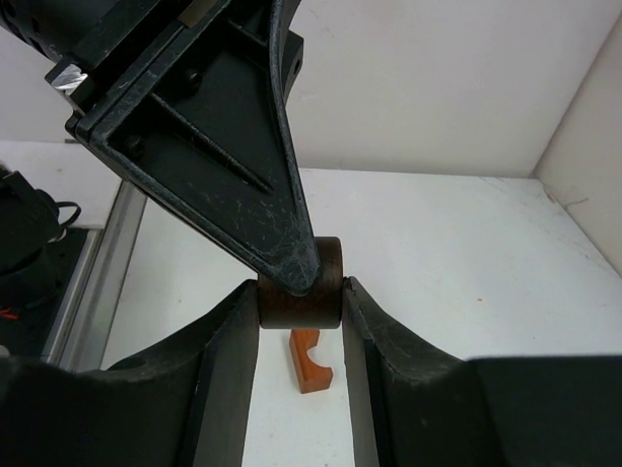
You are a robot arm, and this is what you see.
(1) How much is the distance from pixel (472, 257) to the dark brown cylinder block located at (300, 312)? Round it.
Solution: That's roughly 0.49 m.
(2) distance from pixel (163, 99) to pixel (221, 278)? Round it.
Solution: It comes to 0.38 m.
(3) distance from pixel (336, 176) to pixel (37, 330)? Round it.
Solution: About 0.46 m, straight-line.
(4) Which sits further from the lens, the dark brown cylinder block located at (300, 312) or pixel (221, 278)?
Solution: Looks like pixel (221, 278).
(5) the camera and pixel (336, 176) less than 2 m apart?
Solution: yes
